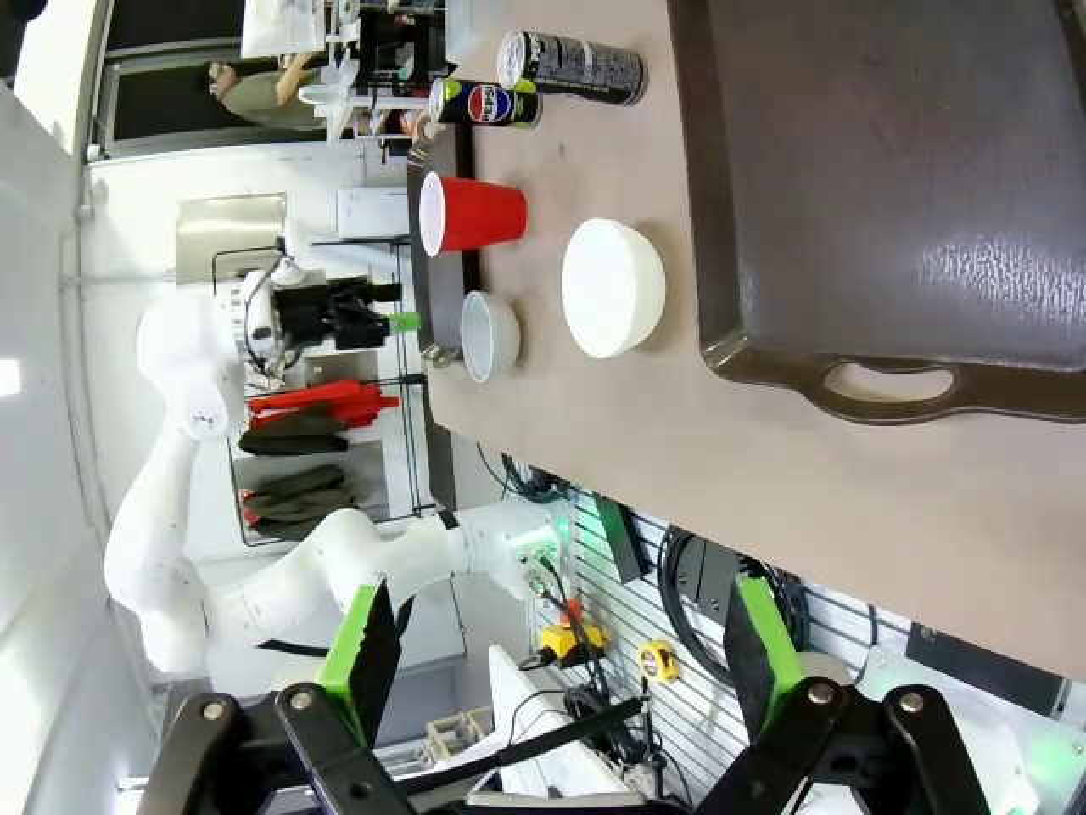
depth at the can at (594,72) (mm) ... 434
the red cup longest dimension (mm) ... 125
farthest of the red cup and the white bowl at (487,323) ... white bowl
